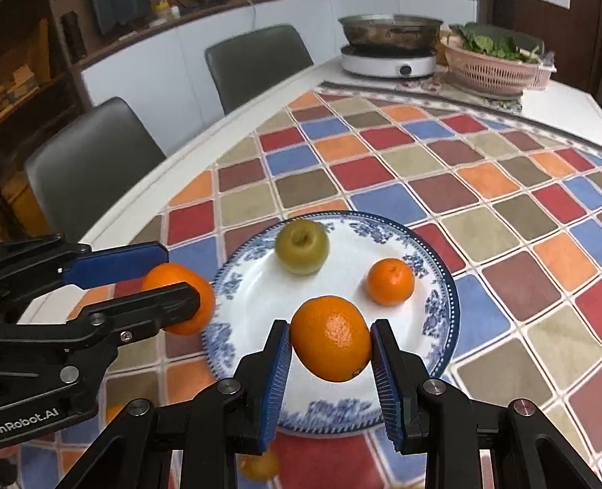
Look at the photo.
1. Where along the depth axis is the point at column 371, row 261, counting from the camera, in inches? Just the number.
11.0
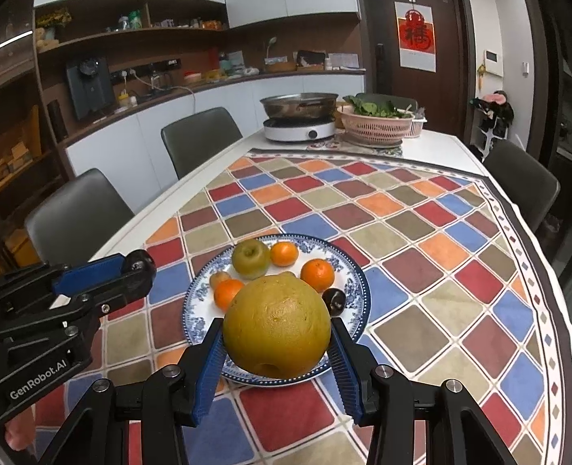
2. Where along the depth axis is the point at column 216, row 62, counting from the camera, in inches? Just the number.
73.0
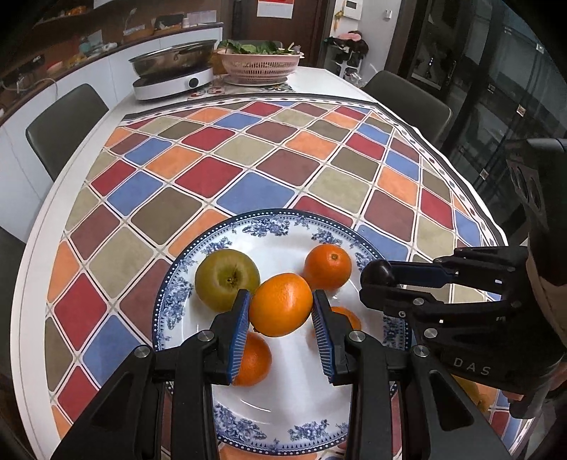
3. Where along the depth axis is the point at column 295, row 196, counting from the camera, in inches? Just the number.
9.8
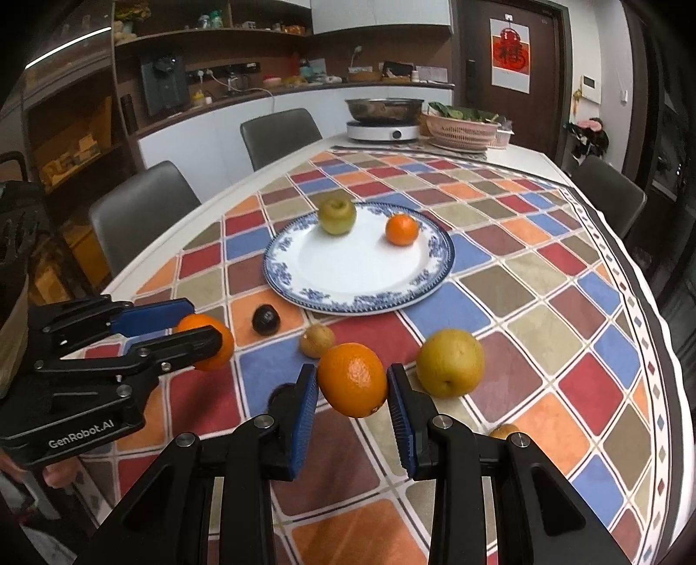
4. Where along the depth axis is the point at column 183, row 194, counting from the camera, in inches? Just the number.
28.4
